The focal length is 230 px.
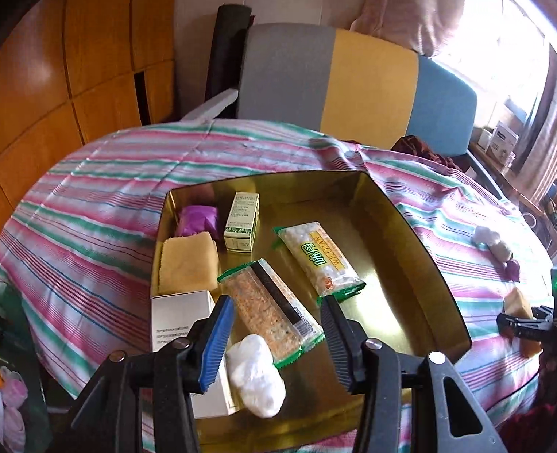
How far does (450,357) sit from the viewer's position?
0.150 metres

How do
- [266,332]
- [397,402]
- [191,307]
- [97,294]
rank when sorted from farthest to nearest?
[97,294] > [266,332] > [191,307] > [397,402]

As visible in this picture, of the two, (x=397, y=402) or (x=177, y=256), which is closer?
(x=397, y=402)

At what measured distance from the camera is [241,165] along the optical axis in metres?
0.377

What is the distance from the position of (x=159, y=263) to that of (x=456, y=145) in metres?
1.190

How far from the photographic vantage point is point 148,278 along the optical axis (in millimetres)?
221

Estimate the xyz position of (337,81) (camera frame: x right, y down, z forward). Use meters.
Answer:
(0.239, -0.592, 0.752)

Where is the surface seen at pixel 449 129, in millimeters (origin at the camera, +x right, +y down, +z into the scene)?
(782, -458, 734)

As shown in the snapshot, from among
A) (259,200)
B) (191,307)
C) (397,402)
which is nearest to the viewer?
(397,402)

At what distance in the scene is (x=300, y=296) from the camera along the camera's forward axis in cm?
22.1

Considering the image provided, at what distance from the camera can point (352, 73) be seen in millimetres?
719

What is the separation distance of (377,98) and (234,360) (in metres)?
0.985

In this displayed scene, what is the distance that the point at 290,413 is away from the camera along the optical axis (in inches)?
5.56

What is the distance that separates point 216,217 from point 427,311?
0.271 m

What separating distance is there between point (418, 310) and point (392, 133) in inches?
33.82

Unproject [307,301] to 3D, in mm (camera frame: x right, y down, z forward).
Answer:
(30, 76, 218)

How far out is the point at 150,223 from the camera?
27.7 cm

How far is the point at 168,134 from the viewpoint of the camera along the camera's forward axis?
45.1 centimetres

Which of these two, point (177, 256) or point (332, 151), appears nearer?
point (177, 256)

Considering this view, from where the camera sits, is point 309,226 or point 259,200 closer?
point 309,226

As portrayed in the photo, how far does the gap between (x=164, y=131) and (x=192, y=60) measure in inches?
35.49

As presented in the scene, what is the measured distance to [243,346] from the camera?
147 mm

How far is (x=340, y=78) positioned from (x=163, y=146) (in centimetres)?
72.9
